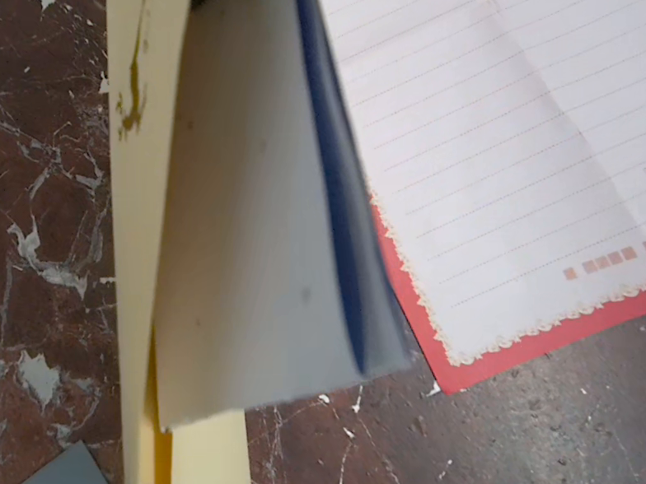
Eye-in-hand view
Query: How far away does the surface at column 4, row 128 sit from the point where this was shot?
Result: It's roughly 0.211 meters from the lens.
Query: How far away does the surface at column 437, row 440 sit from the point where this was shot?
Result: It's roughly 0.238 meters from the lens.
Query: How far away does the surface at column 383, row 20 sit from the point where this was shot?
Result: It's roughly 0.243 meters from the lens.
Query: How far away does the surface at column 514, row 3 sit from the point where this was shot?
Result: It's roughly 0.258 meters from the lens.
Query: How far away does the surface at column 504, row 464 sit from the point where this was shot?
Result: It's roughly 0.243 meters from the lens.
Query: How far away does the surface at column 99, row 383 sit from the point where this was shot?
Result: It's roughly 0.212 meters from the lens.
